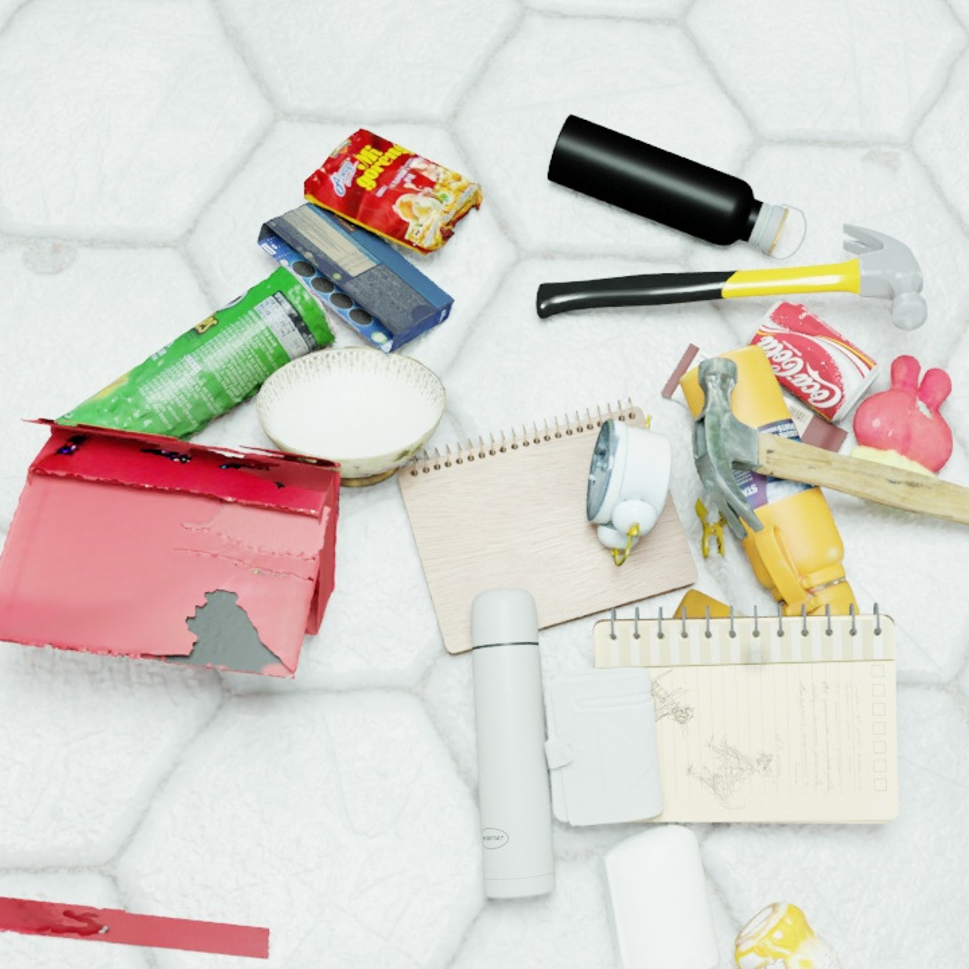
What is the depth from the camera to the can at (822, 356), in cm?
105.4
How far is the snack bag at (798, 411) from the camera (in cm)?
106.1
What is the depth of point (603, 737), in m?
0.892
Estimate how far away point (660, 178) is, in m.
1.060
